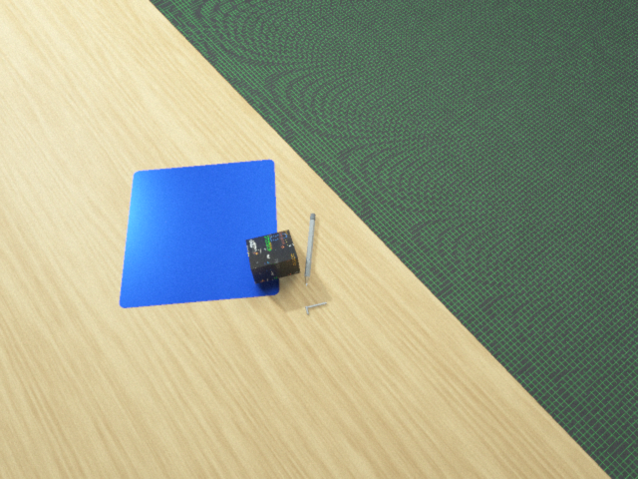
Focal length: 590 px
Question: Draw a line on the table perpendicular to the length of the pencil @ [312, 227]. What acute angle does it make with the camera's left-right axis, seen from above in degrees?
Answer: 9

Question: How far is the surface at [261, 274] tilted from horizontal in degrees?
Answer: 90

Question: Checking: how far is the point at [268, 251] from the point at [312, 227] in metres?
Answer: 0.089

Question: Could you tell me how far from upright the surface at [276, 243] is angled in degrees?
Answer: 59

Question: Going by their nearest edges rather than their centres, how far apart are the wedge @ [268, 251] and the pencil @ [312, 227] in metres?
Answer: 0.007

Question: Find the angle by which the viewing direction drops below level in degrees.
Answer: 59

